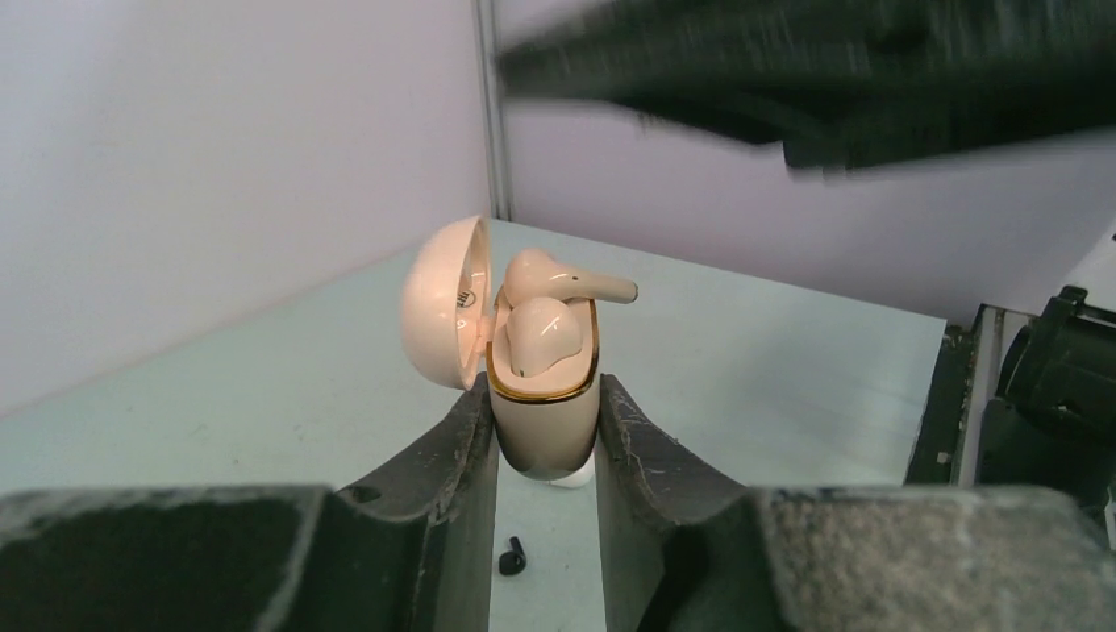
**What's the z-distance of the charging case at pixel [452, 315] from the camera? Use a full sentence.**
Measured from the camera, the charging case at pixel [452, 315] is 10.0 cm away.

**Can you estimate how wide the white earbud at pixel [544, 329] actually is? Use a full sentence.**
The width across the white earbud at pixel [544, 329] works out to 1.4 cm.

